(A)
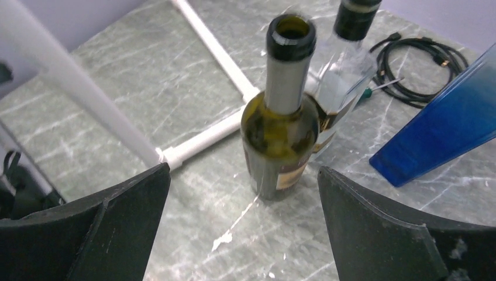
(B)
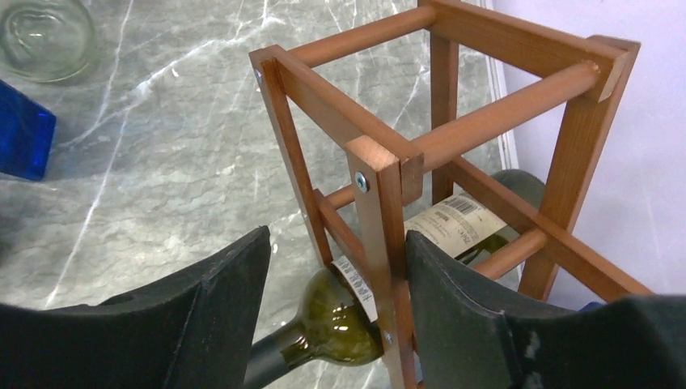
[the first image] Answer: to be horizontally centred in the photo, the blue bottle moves left.
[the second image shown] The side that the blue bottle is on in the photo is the left.
